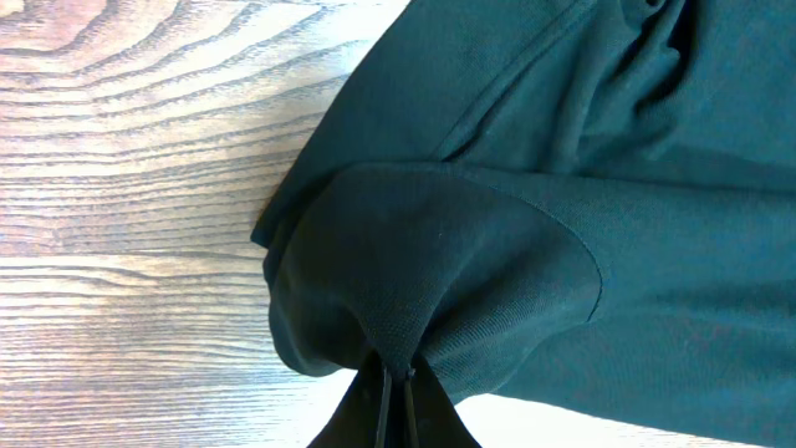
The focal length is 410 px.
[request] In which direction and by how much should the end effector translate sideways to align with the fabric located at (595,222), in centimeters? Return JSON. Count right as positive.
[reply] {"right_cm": 10.4}
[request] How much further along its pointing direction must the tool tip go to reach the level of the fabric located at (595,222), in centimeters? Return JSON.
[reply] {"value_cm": 12.2}
